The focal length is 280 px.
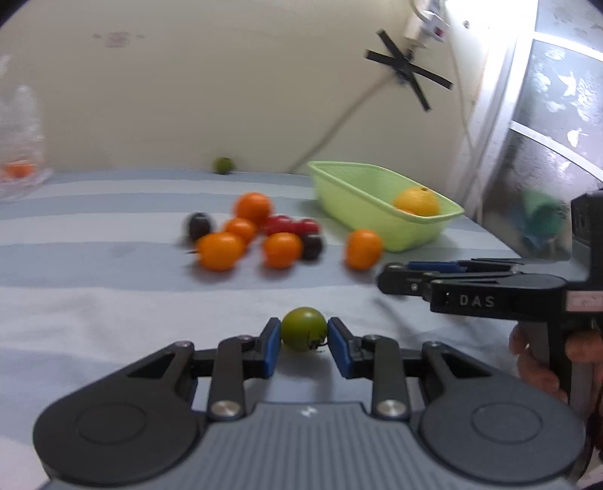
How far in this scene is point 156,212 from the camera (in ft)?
0.852

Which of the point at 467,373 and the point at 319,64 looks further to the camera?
the point at 319,64

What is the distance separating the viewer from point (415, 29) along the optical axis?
0.350 metres

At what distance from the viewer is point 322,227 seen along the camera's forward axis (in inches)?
12.18

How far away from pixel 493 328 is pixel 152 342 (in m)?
0.282

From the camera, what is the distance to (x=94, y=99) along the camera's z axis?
281mm

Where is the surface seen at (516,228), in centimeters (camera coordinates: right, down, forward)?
(49.7, -7.4, 53.1)

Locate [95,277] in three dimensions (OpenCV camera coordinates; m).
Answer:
(-0.157, 0.014, 0.165)

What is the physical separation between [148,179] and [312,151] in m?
0.287

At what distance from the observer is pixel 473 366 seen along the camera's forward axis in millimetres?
72

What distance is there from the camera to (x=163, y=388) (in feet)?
0.201

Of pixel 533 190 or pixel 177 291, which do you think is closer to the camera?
pixel 177 291

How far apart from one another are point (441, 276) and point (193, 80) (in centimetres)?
41.7

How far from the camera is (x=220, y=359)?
3.33 inches

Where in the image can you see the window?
(527, 75)

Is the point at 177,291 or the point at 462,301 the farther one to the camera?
the point at 177,291

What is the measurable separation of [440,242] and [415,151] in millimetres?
306

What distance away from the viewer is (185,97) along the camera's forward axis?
0.347 m
